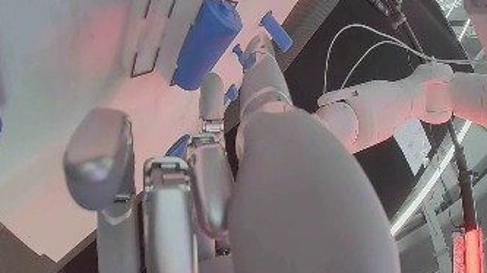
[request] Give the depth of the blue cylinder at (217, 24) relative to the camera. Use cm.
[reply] 11
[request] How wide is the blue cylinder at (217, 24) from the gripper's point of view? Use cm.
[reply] 3
